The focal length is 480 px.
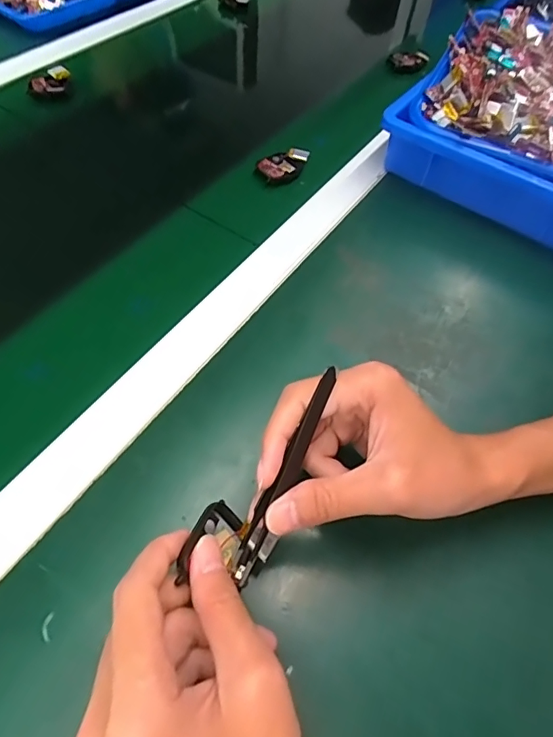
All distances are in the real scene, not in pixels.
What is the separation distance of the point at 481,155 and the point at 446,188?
0.050m

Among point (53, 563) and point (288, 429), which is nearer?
point (288, 429)

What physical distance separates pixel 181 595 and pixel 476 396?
0.247 meters

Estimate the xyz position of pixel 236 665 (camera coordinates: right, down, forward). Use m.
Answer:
(-0.016, 0.119, 0.204)

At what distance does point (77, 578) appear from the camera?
0.282 meters

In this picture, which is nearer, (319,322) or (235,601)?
(235,601)

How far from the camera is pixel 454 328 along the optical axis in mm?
394

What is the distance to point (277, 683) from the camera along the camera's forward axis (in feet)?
0.667

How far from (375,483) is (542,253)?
1.122 ft

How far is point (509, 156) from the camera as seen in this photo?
0.421 metres

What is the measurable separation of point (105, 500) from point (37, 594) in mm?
57

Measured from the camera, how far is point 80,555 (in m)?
0.288

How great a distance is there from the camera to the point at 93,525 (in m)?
0.296

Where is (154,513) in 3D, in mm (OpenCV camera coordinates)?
(-74, 87, 300)

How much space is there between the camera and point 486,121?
438 millimetres

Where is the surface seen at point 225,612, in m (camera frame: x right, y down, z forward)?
(-0.022, 0.107, 0.221)

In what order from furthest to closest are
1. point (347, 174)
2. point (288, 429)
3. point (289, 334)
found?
point (347, 174), point (289, 334), point (288, 429)

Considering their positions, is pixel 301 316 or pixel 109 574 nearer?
pixel 109 574

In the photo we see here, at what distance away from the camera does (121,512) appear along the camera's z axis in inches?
11.80

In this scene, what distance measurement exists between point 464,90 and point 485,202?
108 mm

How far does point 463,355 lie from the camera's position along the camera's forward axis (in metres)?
0.378

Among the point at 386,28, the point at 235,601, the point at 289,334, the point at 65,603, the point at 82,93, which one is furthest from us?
the point at 386,28

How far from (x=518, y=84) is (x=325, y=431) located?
433mm
